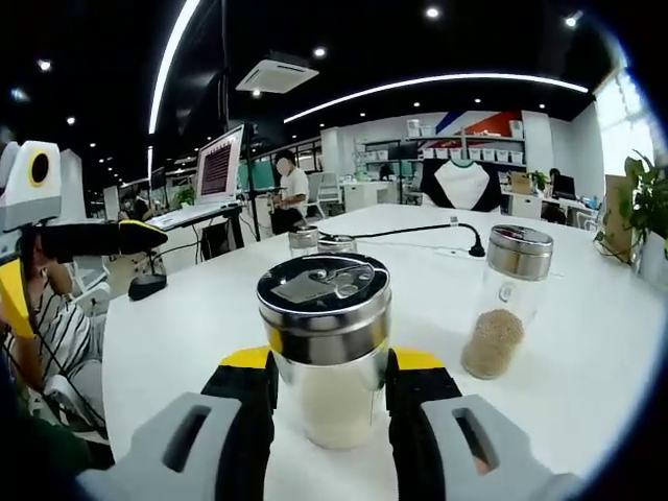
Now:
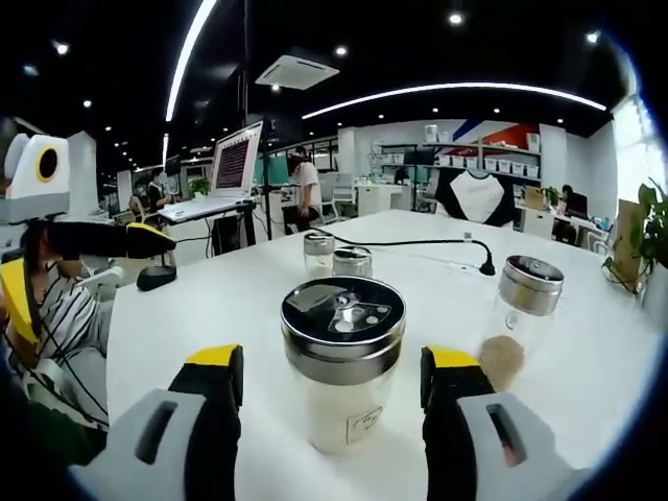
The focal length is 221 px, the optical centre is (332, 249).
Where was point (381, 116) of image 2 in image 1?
[363, 114]
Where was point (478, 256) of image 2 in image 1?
[467, 239]
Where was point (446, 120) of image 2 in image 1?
[427, 114]
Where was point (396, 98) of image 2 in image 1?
[376, 95]
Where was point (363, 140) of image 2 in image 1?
[346, 139]
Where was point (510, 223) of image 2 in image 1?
[498, 208]
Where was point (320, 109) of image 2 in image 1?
[302, 111]
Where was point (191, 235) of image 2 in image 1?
[180, 243]
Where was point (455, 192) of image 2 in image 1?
[440, 182]
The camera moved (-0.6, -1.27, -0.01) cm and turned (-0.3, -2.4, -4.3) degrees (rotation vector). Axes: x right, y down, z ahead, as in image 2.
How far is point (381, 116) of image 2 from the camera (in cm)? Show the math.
Match in image 1: (363, 114)
Lens distortion: too large to triangulate
Estimated depth ~ 493.9 cm
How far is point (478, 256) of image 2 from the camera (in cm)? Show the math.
Match in image 1: (467, 239)
Lens distortion: too large to triangulate
Estimated depth ~ 45.0 cm
